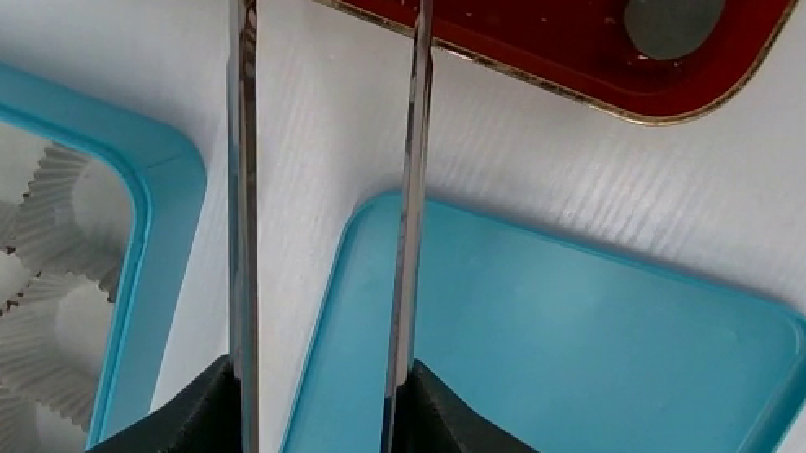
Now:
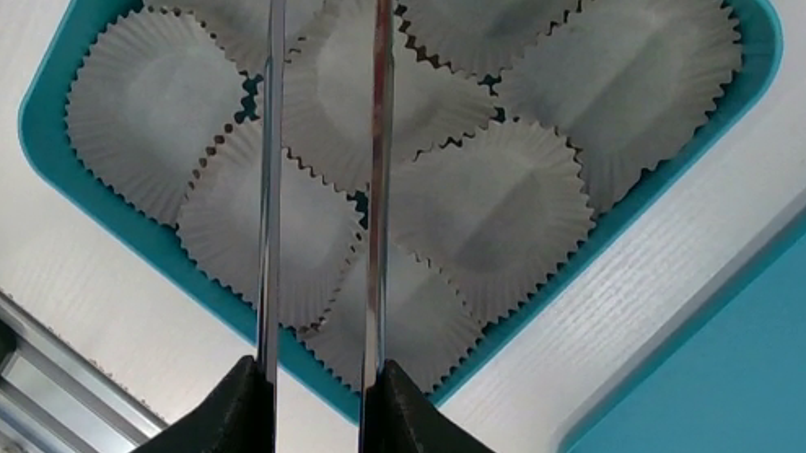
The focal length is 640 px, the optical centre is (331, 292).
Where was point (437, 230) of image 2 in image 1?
[76, 361]
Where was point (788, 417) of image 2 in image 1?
hidden
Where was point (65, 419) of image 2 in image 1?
out of view
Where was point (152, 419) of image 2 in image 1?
out of view
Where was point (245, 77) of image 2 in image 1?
out of view
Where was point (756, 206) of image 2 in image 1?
[302, 263]
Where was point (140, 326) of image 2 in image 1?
out of view
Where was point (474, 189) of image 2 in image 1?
[88, 320]
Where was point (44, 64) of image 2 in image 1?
out of view
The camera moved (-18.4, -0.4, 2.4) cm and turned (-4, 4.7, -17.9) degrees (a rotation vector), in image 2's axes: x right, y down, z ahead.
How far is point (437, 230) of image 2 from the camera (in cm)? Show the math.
Same point in image 1: (76, 361)
Lens distortion: small
Without the rotation = (76, 361) rotated by (4, -4.7, 17.9) degrees = (12, 226)
Disparity in x = 12 - 437 = -425 px
Pixels from centre = 12 - 331 = -319 px
Depth = (focal length * move right - pixels from centre * move ahead) / disparity = (640 * (-18.4) - (-319) * 2.4) / (-425) = (-11776 - (-765.6)) / (-425) = -11010.4 / (-425) = 25.9 cm
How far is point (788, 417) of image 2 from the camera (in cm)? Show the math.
Same point in image 1: hidden, so can't triangulate
Depth by eye: about 25.9 cm
